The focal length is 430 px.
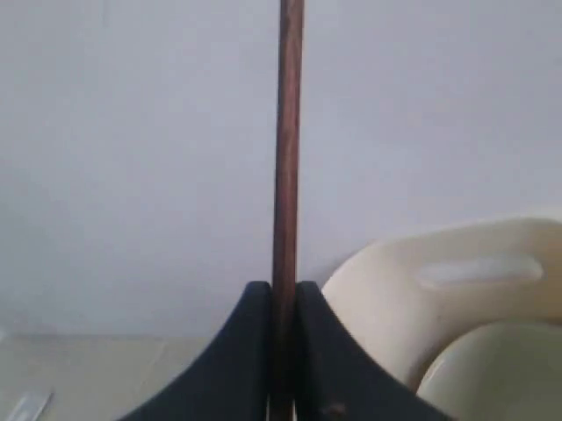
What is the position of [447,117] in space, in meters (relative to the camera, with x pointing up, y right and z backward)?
(0.034, 0.075, -0.193)

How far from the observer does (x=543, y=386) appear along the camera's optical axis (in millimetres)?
287

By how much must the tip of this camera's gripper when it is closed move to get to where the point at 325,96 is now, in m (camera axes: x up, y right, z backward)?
(0.080, 0.021, -0.089)

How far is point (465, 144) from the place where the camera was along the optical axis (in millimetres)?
201

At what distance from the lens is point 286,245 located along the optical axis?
4.12 inches

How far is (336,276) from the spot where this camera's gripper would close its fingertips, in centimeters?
17.7

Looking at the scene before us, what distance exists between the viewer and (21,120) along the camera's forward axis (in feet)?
1.11

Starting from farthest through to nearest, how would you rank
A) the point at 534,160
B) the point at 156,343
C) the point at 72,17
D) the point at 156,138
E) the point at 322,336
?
the point at 156,343
the point at 156,138
the point at 72,17
the point at 534,160
the point at 322,336

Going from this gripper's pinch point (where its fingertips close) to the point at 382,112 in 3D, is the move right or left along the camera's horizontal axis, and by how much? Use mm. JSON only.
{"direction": "right", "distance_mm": 47}

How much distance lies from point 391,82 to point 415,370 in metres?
0.22

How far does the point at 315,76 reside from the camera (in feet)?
0.66

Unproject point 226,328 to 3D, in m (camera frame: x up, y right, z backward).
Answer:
(-0.028, -0.011, -0.091)

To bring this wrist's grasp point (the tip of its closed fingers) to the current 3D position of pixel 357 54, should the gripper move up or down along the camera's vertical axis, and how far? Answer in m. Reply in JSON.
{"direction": "up", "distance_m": 0.093}

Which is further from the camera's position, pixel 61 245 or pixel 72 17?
pixel 61 245

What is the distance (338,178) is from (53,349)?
0.92 metres

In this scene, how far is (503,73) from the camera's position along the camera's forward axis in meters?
0.17

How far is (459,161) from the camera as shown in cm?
20.9

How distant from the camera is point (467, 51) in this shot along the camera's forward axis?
16.9cm

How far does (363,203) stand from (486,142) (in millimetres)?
79

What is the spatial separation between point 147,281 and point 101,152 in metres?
0.20

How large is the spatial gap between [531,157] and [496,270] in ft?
0.28

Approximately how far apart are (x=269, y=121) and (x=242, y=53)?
41mm

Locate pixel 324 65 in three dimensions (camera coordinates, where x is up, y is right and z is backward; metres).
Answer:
(0.058, 0.020, -0.196)

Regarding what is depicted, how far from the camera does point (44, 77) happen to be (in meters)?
0.29

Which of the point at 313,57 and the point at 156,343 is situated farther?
the point at 156,343

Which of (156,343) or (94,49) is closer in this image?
(94,49)

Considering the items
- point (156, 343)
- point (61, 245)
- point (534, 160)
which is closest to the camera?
point (534, 160)
